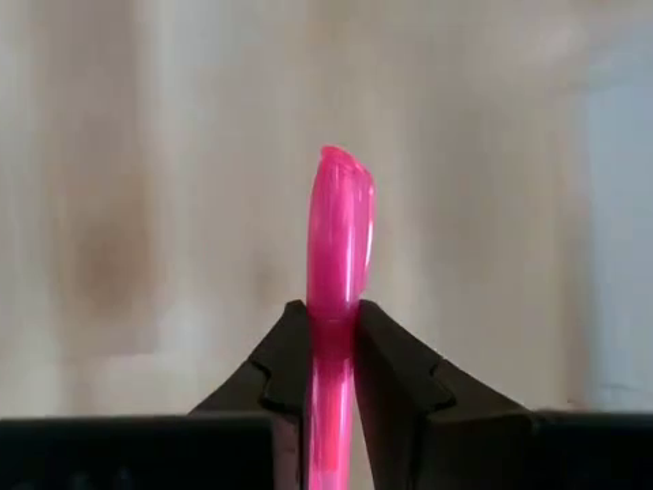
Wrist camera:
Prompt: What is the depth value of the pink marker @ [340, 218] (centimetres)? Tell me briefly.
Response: The depth is 9.6 cm.

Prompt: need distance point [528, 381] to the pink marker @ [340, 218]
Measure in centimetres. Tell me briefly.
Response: Close to 15.4 cm.

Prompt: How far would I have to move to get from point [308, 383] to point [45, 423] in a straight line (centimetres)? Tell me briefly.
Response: My estimate is 4.2 cm.

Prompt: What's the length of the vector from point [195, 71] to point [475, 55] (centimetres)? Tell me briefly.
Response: Looks like 10.7 cm.

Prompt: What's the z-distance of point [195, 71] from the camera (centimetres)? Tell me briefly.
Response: Somewhere near 15.0 cm.

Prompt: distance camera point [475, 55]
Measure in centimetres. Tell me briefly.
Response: 17.6 cm or so.

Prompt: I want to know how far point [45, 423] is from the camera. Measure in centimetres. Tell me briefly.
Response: Maybe 3.4 cm.

